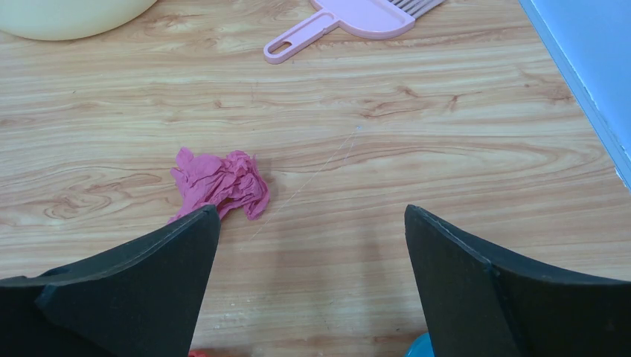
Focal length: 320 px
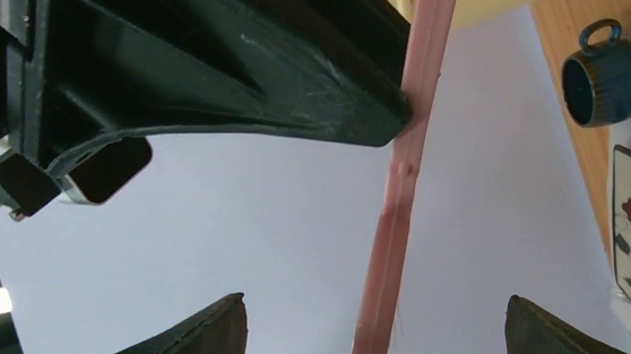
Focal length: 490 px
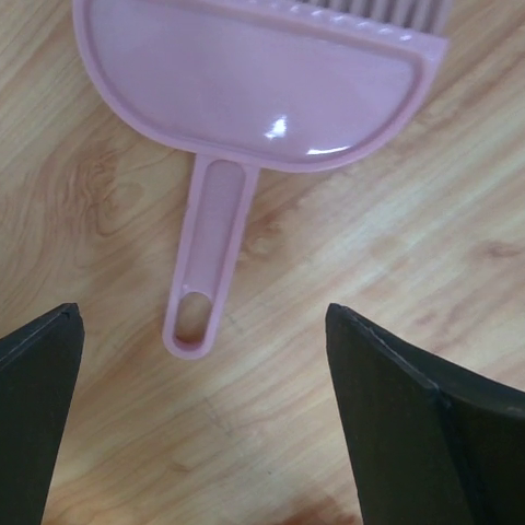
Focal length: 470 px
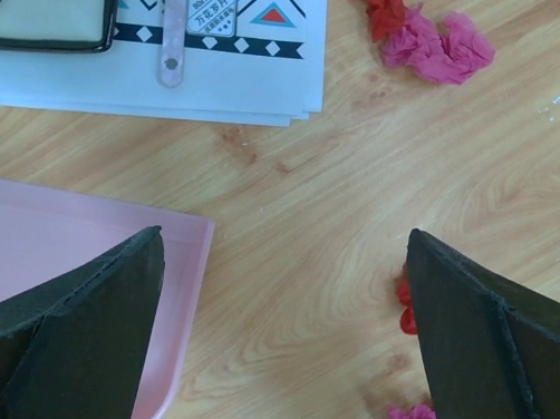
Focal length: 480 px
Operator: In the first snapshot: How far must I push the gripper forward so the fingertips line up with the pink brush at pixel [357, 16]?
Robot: Around 23.2 centimetres.
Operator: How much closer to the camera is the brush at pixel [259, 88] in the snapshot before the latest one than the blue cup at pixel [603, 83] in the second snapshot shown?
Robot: 31.4 centimetres.
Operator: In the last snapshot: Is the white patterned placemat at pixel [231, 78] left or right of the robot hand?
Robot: Left.
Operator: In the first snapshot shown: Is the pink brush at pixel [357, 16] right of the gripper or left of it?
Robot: Right.
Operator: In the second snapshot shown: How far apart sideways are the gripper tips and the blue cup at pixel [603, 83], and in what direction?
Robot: Right by 21.6 centimetres.
